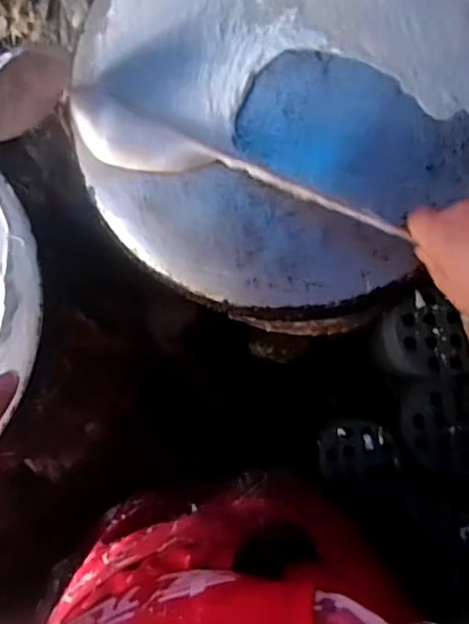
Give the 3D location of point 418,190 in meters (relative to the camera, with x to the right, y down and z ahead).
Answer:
(0.147, -0.096, 0.499)

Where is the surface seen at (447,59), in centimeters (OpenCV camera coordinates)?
(17.0, -19.9, 50.1)

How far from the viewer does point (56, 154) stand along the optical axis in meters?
0.66

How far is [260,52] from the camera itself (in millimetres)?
524

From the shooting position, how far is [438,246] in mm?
401

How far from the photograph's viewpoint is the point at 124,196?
546 mm

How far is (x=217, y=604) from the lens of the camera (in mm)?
337

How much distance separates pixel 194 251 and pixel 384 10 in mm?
248

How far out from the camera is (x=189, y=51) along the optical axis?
0.53 meters

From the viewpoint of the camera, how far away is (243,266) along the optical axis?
1.700 ft

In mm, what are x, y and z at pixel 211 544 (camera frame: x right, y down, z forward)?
(-17, 181, 486)

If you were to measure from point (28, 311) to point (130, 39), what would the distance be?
0.25 metres

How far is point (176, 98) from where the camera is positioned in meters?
0.53

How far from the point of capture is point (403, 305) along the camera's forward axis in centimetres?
67.7
